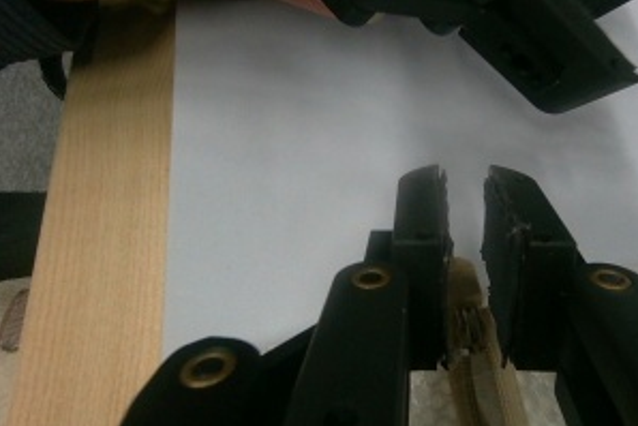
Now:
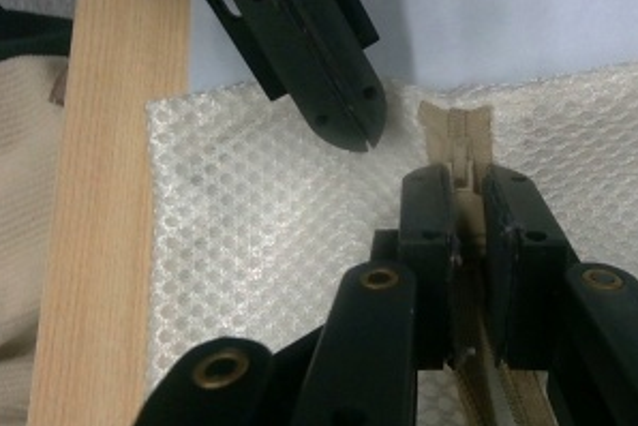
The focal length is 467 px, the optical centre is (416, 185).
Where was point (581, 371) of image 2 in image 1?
on the gripper
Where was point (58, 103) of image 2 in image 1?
[6, 347]
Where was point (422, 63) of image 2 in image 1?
hidden
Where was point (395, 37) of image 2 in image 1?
hidden
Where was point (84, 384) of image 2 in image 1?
out of view
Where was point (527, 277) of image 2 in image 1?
on the gripper
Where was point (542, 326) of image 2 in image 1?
on the gripper
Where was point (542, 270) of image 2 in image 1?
on the gripper
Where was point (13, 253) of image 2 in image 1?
out of view
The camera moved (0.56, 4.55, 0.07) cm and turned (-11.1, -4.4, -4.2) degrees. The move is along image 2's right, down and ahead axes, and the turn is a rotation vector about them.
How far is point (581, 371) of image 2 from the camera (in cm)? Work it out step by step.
Same point in image 1: it moves with the camera, so can't triangulate
Depth by eye: about 6.5 cm
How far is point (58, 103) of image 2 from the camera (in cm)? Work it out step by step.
Same point in image 1: (6, 347)
Lens distortion: small
With the camera's turn undone = (6, 347) rotated by (11.1, 4.4, 4.2) degrees = (73, 219)
Parallax in y = 219 - 103 = 116 px
Pixels from centre = 219 - 185 = 34 px
Depth = (focal length * move down - pixels from centre * move ahead) / parallax = (467 * 4.55 - 34 * 0.07) / 116 = (2124.85 - 2.38) / 116 = 2122.47 / 116 = 18.3 cm
